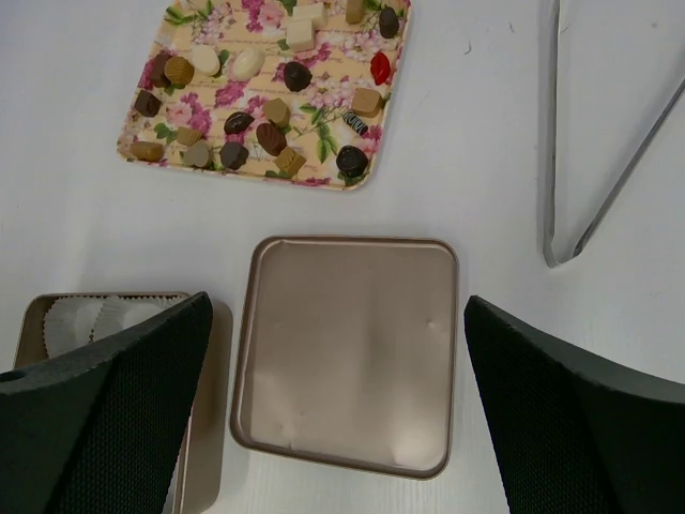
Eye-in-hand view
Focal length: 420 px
- In the approach direction, what's the distance between the fingertips and the flowered tray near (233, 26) (centimeters)? Just the number.
= 41.5
- Could you work out how far sideways the hand has to go to line up with the flowered tray (centimeters)?
= left: 12.3
